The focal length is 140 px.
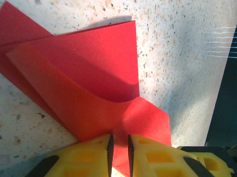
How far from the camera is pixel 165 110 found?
165 millimetres

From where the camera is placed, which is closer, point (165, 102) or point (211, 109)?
point (165, 102)

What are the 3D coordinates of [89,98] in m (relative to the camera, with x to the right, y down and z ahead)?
(-0.015, 0.006, 0.074)

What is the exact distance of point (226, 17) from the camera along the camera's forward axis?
0.316 m

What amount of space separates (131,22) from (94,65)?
0.121ft

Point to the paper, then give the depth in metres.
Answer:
[92,74], 0.072 metres

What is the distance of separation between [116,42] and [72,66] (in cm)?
2.9

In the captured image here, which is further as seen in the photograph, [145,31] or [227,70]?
[227,70]

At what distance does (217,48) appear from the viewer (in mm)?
320

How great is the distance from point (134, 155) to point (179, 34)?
0.130 m

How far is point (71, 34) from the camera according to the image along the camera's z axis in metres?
0.062

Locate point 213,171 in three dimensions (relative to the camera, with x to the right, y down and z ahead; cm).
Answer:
(7.9, 6.9, 11.8)

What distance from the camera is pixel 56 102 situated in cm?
6.3

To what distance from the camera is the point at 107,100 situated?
8.3 cm

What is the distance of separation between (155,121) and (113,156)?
0.048 metres

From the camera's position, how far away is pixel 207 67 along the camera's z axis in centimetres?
28.7

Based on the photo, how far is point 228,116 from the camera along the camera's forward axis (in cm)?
55.0

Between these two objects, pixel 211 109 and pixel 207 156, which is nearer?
pixel 207 156
